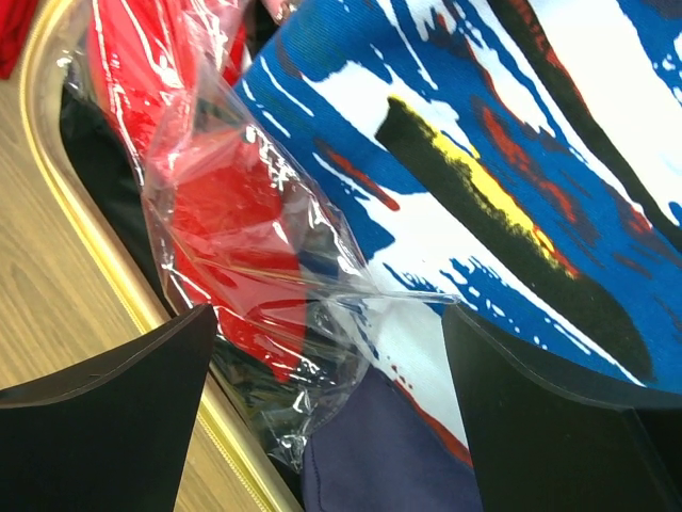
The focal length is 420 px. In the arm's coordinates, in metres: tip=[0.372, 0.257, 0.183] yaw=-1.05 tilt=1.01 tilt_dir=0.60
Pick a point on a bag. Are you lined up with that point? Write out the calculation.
Bag: at (245, 245)
Where the gripper would land if lowered vertically: (343, 313)
Error right in the picture ≈ -0.040 m
Error up in the picture ≈ 0.030 m
Picture right, in the arm's axes = (cos(yaw), sin(yaw)) = (cos(-1.05), sin(-1.05)) = (0.498, -0.867)
Picture up, in the arm's axes = (-sin(yaw), cos(yaw)) = (0.867, 0.498)
Move = error right × picture right + error up × picture up = -0.040 × (0.498, -0.867) + 0.030 × (0.867, 0.498) = (0.006, 0.050) m
Goal = tip + move = (0.372, 0.257) + (0.006, 0.050) = (0.378, 0.307) m
Distance to move = √(0.006² + 0.050²) = 0.050 m
Lined up (within 0.02 m)? 0.050 ≥ 0.02, so no
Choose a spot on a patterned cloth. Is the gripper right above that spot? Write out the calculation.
Patterned cloth: at (512, 160)
Where the gripper would land if lowered vertically: (343, 313)
Error right in the picture ≈ 0.076 m
Error up in the picture ≈ 0.064 m
Picture right, in the arm's axes = (cos(yaw), sin(yaw)) = (cos(-1.05), sin(-1.05)) = (0.498, -0.867)
Picture up, in the arm's axes = (-sin(yaw), cos(yaw)) = (0.867, 0.498)
Move = error right × picture right + error up × picture up = 0.076 × (0.498, -0.867) + 0.064 × (0.867, 0.498) = (0.093, -0.034) m
Goal = tip + move = (0.372, 0.257) + (0.093, -0.034) = (0.465, 0.223) m
Distance to move = √(0.093² + (-0.034)²) = 0.099 m
Lined up (within 0.02 m)? 0.099 ≥ 0.02, so no
